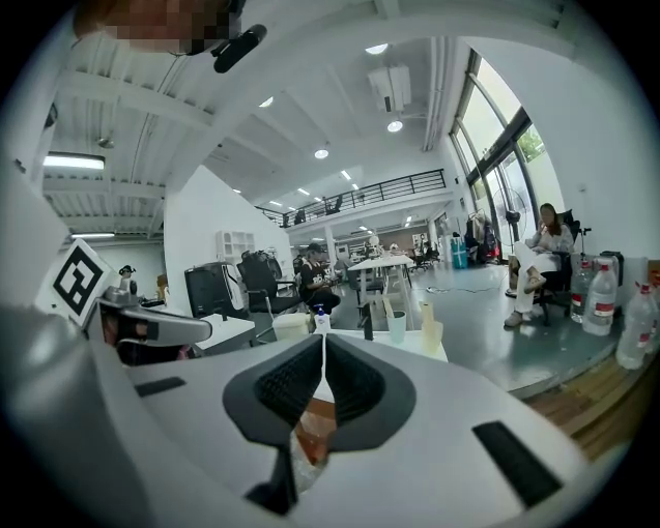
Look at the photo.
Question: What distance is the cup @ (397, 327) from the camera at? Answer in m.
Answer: 0.586 m or so.

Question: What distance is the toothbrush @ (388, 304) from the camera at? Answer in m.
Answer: 0.586 m or so.

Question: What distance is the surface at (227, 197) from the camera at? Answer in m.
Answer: 3.532 m or so.

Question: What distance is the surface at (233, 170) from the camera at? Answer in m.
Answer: 6.163 m or so.

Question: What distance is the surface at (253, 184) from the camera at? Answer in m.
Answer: 7.309 m or so.

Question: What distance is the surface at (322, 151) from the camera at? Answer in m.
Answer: 4.886 m or so.

